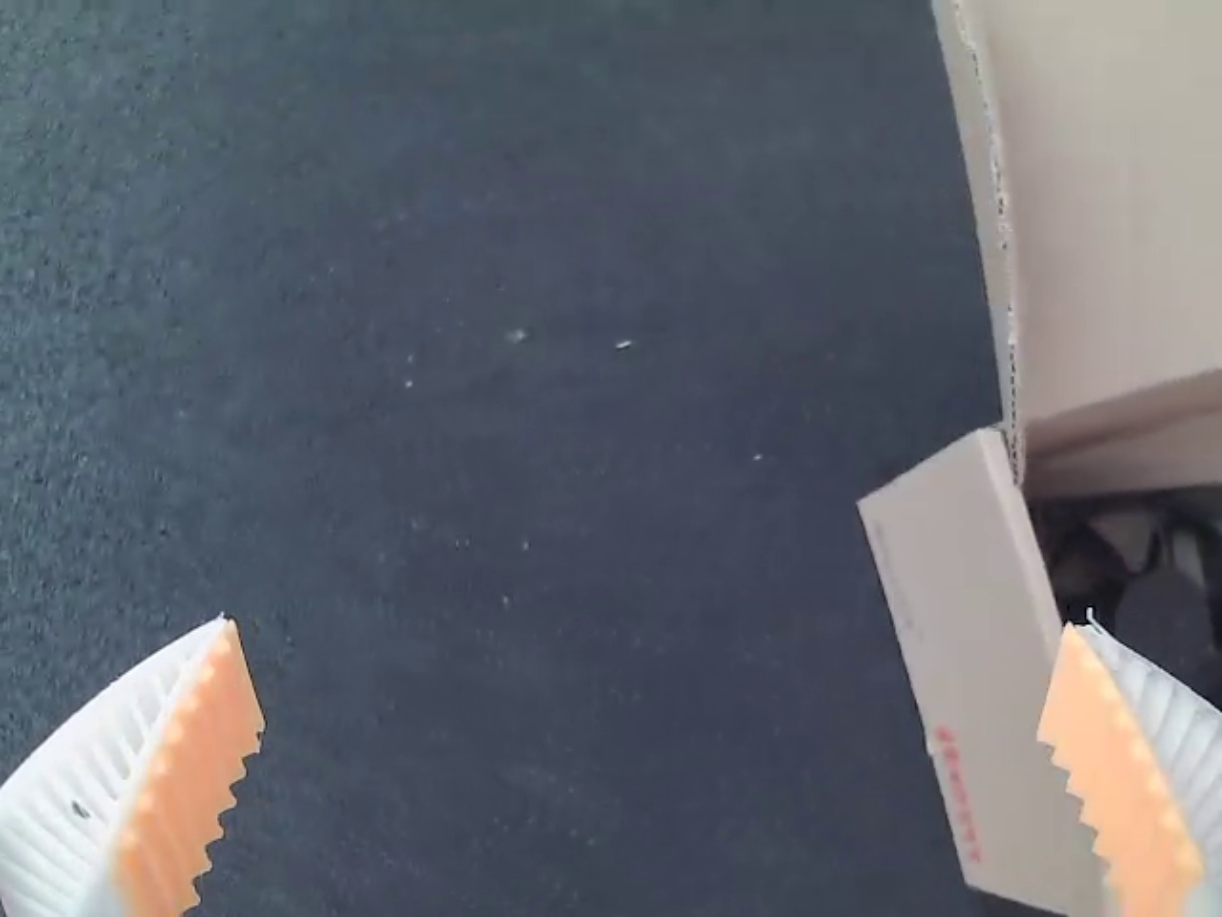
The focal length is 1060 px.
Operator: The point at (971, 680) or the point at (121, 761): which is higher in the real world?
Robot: The point at (121, 761)
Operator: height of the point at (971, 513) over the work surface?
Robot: ~7.3cm
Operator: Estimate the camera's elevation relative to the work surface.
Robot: ~29.6cm
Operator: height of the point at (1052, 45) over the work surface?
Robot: ~12.9cm
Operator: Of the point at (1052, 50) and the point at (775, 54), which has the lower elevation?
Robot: The point at (775, 54)
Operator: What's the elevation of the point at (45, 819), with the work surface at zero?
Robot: ~19.6cm
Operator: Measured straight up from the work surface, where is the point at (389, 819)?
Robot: ~0.0cm
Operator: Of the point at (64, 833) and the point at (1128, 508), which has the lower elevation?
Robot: The point at (1128, 508)
